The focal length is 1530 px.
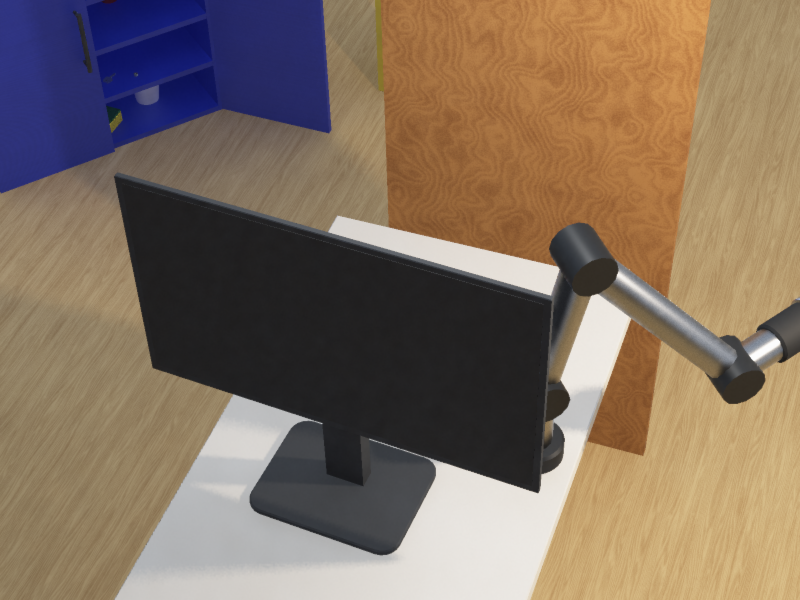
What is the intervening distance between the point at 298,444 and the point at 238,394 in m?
0.14

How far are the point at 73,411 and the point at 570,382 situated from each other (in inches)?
50.87

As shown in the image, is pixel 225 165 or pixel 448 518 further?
pixel 225 165

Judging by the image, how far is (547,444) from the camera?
6.843 ft

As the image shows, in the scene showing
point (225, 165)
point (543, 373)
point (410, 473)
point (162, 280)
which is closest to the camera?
point (543, 373)

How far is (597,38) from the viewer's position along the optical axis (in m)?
2.38

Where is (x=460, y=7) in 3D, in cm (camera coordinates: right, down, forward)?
(9.6, -46.3, 242.5)

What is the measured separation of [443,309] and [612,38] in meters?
0.79

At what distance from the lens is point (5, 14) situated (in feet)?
10.87

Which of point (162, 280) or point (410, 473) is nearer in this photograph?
point (162, 280)

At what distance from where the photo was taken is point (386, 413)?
193.1 centimetres

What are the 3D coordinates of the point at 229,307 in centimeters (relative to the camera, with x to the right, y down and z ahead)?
(-21.3, 0.9, 191.6)

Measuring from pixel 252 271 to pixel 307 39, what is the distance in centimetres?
179.9

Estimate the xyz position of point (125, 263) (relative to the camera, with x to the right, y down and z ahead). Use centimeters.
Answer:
(-61.4, -8.2, 343.1)

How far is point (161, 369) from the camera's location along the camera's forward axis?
2.07m

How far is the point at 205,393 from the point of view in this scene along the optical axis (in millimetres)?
3153

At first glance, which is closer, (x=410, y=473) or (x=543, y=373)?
(x=543, y=373)

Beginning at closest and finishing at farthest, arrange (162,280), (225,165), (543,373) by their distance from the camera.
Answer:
(543,373) → (162,280) → (225,165)

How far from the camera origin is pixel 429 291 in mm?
1742

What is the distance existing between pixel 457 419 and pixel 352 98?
6.788ft

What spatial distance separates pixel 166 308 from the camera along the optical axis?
1.97m

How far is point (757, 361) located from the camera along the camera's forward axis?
79.57 inches

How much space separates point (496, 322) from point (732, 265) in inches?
69.74
